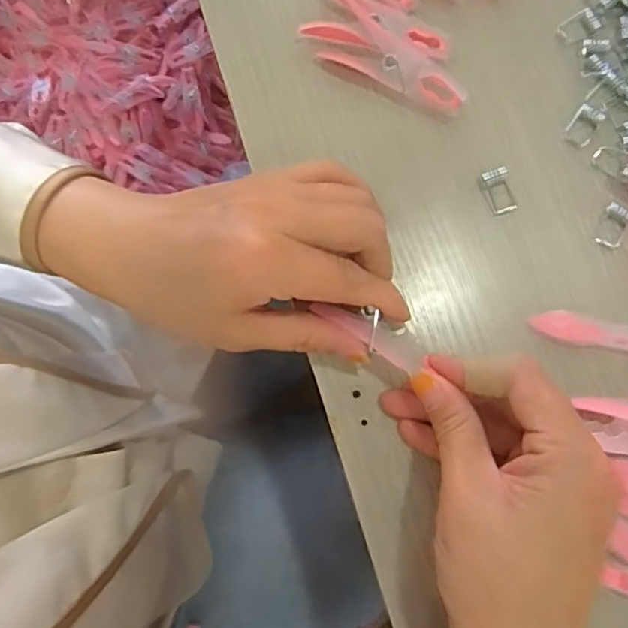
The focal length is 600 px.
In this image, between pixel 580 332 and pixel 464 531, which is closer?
pixel 464 531

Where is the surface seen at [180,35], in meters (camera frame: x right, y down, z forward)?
(-0.180, -0.384, 0.802)

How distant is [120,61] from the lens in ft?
2.58

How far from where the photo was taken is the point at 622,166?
29.9cm

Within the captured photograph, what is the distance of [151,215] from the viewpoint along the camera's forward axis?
0.27 meters

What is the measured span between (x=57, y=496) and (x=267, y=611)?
220mm

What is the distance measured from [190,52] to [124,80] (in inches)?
3.73

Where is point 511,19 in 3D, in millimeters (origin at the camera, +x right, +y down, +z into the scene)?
(111, -164, 313)

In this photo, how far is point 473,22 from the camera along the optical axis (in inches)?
12.20

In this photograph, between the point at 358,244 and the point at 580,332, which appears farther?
the point at 580,332

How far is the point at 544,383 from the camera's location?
22.5cm

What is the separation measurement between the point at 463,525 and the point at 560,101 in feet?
0.73

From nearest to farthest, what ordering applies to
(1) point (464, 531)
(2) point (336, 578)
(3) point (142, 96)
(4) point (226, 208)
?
(1) point (464, 531) → (4) point (226, 208) → (2) point (336, 578) → (3) point (142, 96)

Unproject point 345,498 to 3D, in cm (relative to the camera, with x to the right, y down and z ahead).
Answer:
(2.5, 13.4, 46.5)

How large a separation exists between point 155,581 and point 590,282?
0.27 m

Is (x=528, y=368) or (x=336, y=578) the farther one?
(x=336, y=578)

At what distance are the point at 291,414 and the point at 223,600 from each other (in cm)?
15.0

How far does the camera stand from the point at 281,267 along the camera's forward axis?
0.23 meters

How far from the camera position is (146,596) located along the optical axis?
0.32 meters

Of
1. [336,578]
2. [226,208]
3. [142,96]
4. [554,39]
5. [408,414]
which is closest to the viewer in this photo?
[226,208]

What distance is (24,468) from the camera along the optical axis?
0.26 metres

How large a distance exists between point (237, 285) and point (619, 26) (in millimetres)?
259

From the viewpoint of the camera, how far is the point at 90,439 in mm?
294
